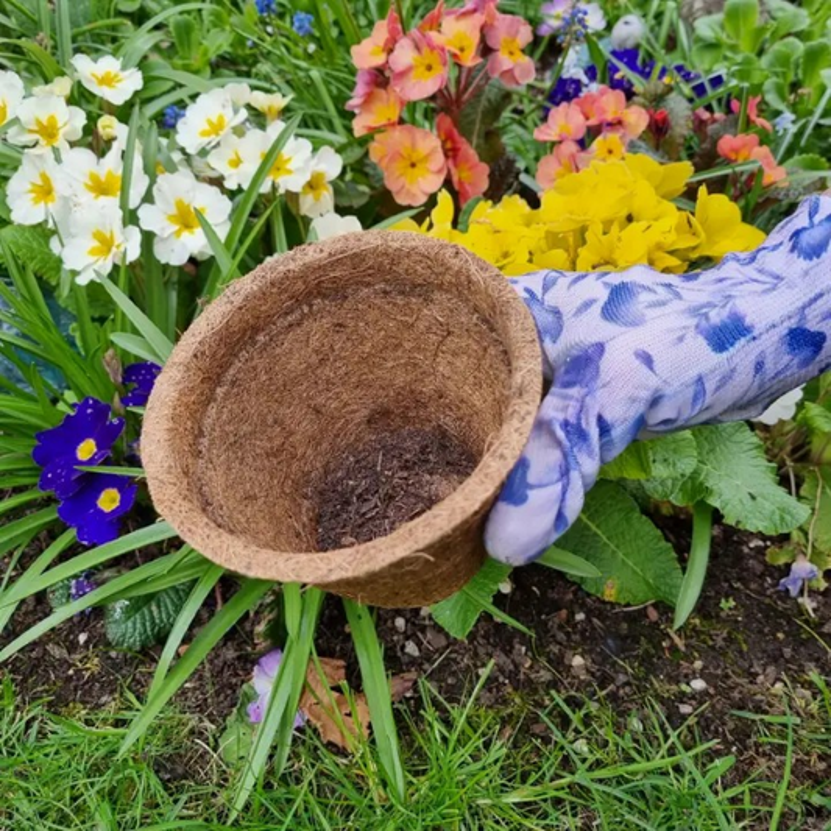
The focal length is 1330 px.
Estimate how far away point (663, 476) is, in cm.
52.5
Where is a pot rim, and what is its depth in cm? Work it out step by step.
Position in the image: (401, 537)
Opposite edges: (152, 493), (541, 359)
Span in the image = sqrt((541 - 152)**2 + (493 - 359)**2) = 411 px
Real span ~ 13.5 cm
Distance from the camera = focal length * real span / span in the image = 1330 * 13.5 / 411 = 43.7 cm
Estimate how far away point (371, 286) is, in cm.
51.3
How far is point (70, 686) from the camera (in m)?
0.591
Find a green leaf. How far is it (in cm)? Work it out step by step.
Position in the image: (742, 480)
Opposite edges: (697, 427), (786, 530)
Span in the image = sqrt((786 - 697)**2 + (530 - 427)**2) = 136 px
Real span ~ 5.6 cm
Distance from the camera = focal length * real span / span in the image = 1330 * 5.6 / 136 = 54.8 cm
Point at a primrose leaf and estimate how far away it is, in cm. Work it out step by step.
Position in the image: (622, 549)
Opposite edges: (587, 495), (671, 604)
Span in the image = sqrt((671 - 587)**2 + (604 - 495)**2) = 138 px
Real span ~ 5.9 cm
Distance from the camera = focal length * real span / span in the image = 1330 * 5.9 / 138 = 56.9 cm
